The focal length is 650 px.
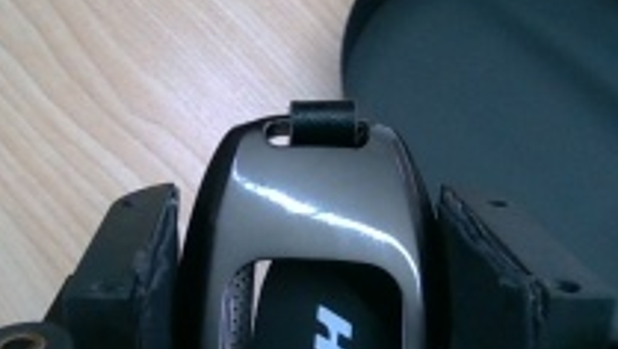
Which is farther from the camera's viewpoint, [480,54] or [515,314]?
[480,54]

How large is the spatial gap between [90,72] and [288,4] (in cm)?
9.2

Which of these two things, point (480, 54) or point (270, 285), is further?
point (480, 54)

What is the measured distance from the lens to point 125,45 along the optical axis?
281mm

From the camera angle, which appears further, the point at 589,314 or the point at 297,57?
the point at 297,57

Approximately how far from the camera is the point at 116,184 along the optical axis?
255mm

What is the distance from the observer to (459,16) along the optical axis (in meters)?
0.280

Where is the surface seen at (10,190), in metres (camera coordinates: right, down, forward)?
(-0.123, 0.007, 0.255)

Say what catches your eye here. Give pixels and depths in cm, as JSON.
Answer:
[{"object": "glossy black car key fob", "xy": [309, 229], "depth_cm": 8.9}, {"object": "black oval tray", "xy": [604, 66], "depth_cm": 26.8}]

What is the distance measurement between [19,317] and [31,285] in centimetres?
1.3

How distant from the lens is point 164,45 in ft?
0.919

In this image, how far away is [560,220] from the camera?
0.800 ft

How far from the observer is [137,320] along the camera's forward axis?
0.069m

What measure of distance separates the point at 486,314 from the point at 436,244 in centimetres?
1.5

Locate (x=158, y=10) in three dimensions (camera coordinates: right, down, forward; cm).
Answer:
(-6.8, -7.4, 28.8)

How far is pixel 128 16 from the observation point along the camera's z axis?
0.287 m

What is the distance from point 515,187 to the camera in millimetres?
250

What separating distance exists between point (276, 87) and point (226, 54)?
2.8 centimetres
